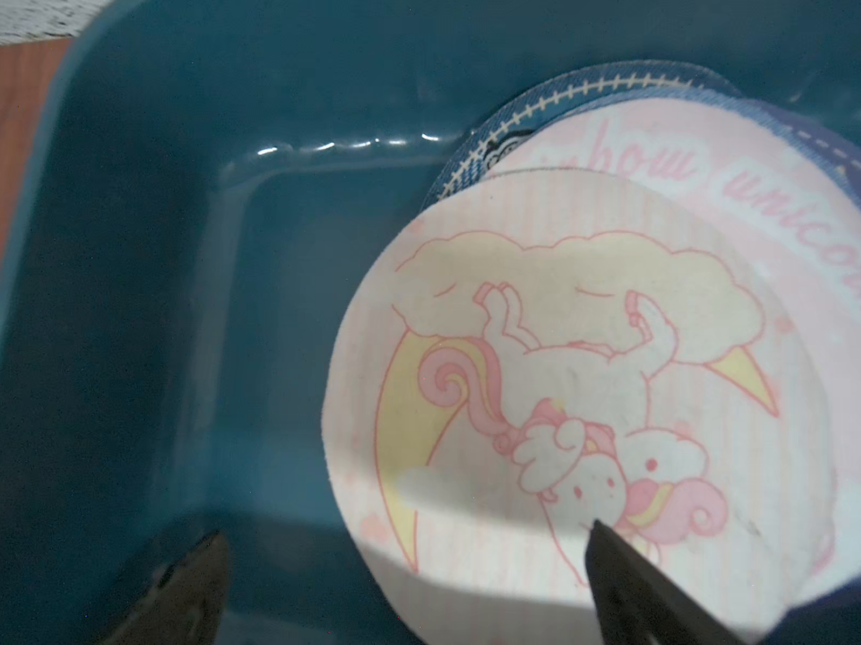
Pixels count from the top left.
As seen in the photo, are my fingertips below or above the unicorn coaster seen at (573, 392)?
The fingertips appear below the unicorn coaster seen at (573, 392) in the photo.
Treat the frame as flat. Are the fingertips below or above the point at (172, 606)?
The fingertips appear above the point at (172, 606) in the frame.
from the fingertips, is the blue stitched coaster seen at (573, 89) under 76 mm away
no
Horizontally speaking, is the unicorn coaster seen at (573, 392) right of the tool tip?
yes
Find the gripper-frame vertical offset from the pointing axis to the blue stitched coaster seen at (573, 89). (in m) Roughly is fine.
Go 0.10 m up.
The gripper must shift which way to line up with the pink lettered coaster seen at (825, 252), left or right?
Right for the pink lettered coaster seen at (825, 252).
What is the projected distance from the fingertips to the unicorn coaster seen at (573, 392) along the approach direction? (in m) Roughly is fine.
Estimated 0.04 m.
